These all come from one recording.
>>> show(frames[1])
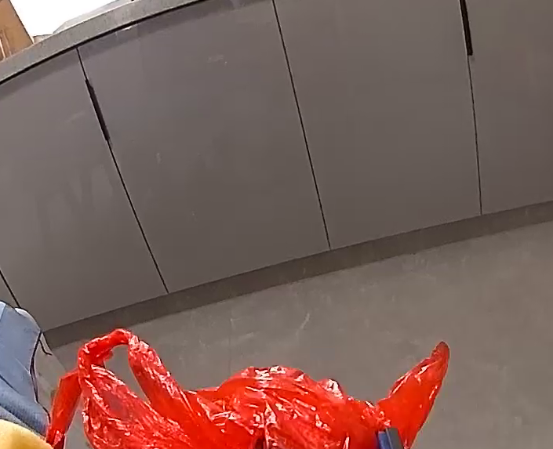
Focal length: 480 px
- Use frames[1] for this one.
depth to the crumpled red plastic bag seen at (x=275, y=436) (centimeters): 10.0
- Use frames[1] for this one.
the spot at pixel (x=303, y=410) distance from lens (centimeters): 10.5
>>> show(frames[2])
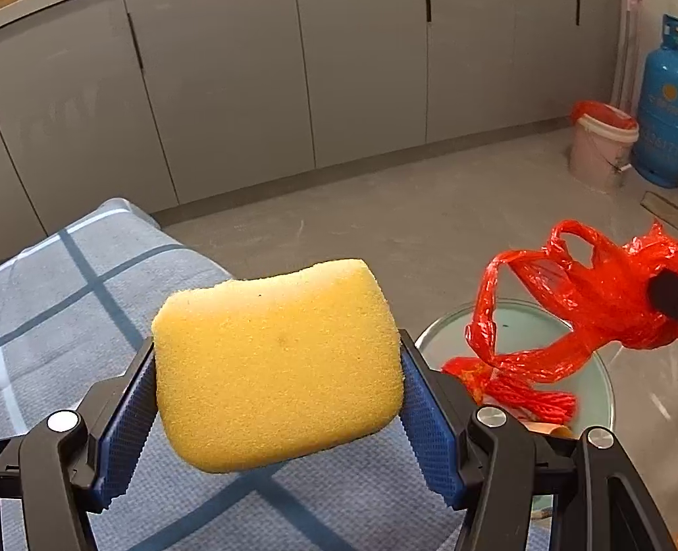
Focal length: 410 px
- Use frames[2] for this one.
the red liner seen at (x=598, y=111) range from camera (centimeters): 115.9
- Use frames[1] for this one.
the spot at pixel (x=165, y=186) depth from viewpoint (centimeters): 110.1
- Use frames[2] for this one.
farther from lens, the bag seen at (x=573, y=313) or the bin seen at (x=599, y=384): bin
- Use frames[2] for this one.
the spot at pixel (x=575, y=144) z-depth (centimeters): 123.7
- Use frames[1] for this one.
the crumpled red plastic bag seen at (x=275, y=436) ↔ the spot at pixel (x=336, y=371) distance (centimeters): 86.9
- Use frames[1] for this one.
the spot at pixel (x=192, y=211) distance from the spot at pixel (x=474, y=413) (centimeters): 75.1
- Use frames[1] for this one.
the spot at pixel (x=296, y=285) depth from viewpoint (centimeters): 123.1
